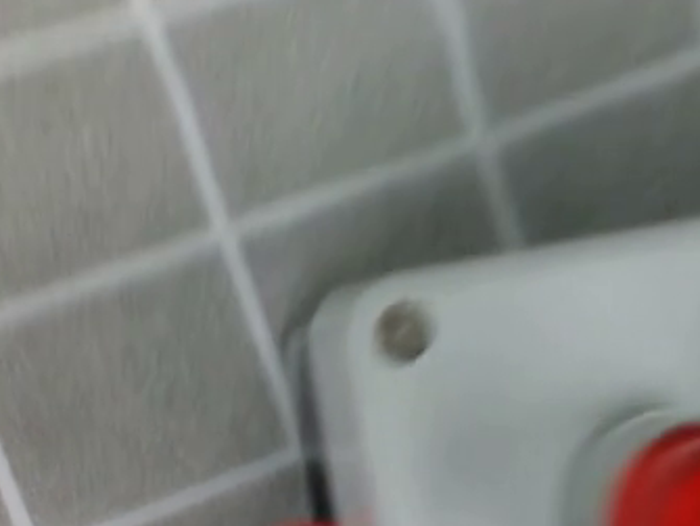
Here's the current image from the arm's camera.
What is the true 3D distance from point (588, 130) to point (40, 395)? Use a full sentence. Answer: The estimated distance from point (40, 395) to point (588, 130) is 4.0 inches.
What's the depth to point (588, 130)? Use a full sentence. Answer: The distance between the lens and point (588, 130) is 8.6 inches.
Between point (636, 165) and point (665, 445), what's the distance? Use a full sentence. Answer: The estimated distance from point (665, 445) to point (636, 165) is 3.5 inches.
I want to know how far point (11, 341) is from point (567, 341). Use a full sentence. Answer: In the real scene, point (11, 341) and point (567, 341) are separated by 3.8 inches, point to point.
